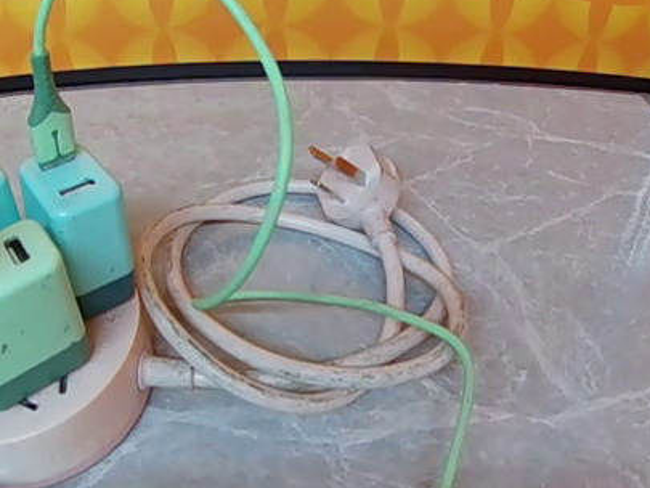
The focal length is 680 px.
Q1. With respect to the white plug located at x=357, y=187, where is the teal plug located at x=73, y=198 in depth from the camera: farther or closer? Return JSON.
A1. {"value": "closer"}

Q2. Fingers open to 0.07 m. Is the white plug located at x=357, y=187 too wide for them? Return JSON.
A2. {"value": false}

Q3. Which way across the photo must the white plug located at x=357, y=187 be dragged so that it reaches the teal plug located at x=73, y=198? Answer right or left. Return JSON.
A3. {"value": "left"}

